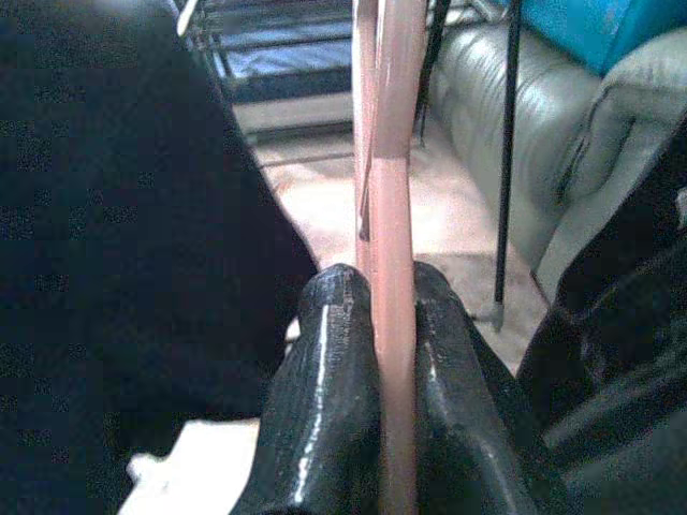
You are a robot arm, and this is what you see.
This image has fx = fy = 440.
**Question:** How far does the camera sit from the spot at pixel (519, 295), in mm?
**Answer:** 916mm

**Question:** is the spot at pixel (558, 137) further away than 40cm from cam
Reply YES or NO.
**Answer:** YES

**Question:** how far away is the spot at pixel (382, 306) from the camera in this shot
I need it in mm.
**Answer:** 66mm

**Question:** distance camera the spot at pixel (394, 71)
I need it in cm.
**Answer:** 7cm

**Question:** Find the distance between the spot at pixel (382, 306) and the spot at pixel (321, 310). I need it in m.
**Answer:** 0.01m

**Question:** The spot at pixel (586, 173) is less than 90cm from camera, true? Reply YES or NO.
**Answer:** YES

